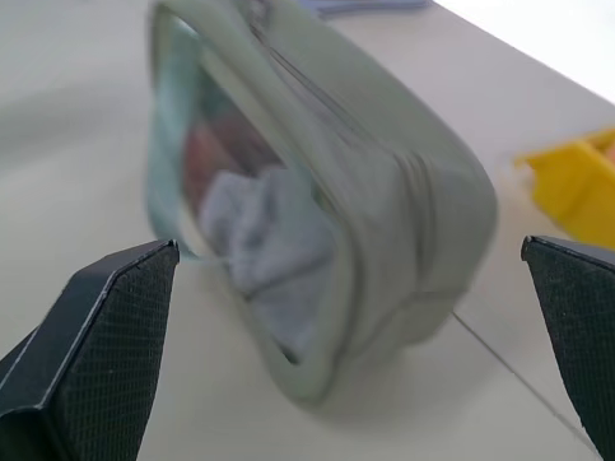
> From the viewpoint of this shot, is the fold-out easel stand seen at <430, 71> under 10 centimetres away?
not visible
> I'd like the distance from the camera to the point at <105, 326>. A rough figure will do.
7 centimetres
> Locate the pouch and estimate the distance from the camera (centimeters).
<324, 167>, 20 centimetres
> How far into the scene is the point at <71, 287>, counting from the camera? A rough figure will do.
7 centimetres
